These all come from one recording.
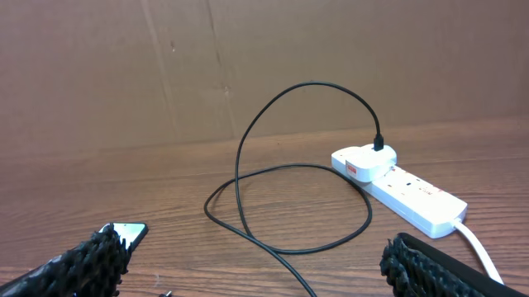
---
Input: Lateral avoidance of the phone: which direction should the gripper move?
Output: right
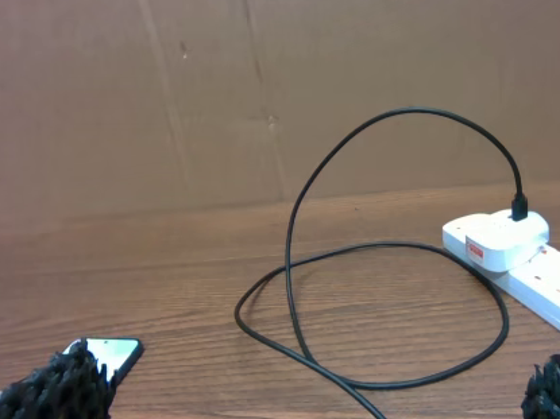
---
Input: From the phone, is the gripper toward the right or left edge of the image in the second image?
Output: right
